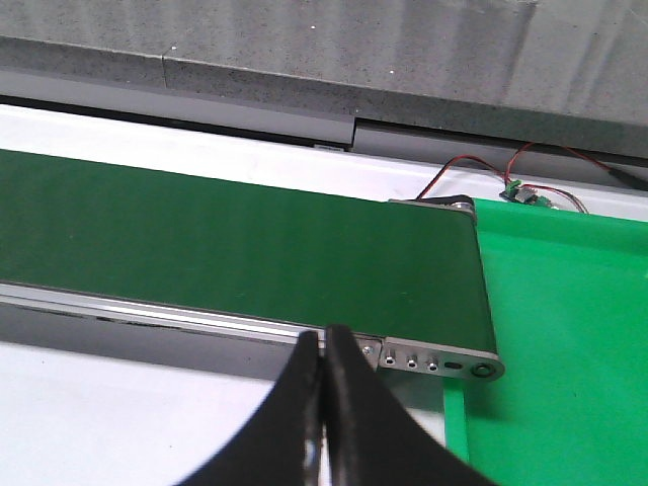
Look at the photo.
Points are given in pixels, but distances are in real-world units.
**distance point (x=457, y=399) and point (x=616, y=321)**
7.2 inches

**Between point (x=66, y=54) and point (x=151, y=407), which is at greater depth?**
point (x=66, y=54)

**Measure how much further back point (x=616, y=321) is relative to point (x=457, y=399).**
3.2 inches

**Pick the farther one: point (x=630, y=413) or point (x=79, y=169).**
point (x=79, y=169)

